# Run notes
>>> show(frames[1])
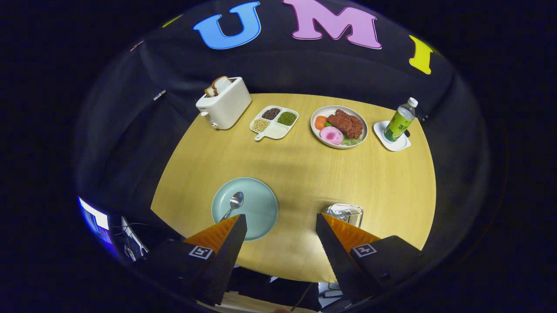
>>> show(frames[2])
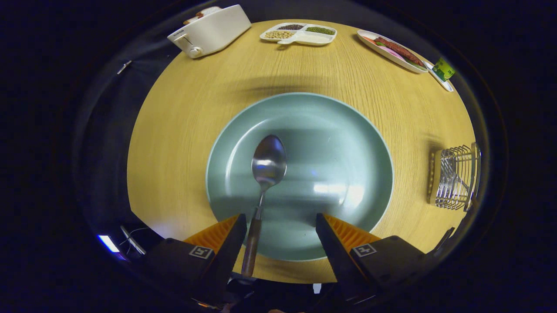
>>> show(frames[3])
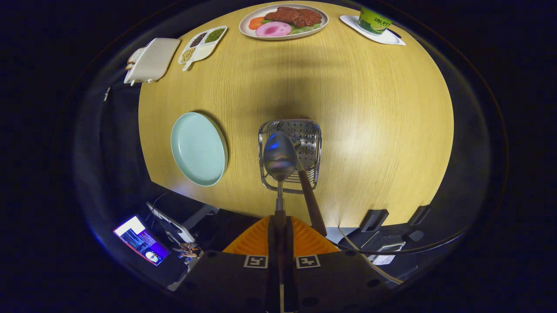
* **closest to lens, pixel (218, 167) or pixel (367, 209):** Pixel (367, 209)
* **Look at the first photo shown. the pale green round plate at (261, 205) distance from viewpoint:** 37.6 centimeters
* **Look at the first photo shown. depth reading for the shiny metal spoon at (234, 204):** 38.8 centimeters
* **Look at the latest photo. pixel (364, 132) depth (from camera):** 22.0 centimeters
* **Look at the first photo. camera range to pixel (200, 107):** 46.3 centimeters
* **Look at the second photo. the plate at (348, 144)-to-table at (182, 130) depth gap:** 5.8 centimeters
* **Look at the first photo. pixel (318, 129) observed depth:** 48.4 centimeters
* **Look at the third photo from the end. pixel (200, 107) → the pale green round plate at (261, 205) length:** 46.2 centimeters
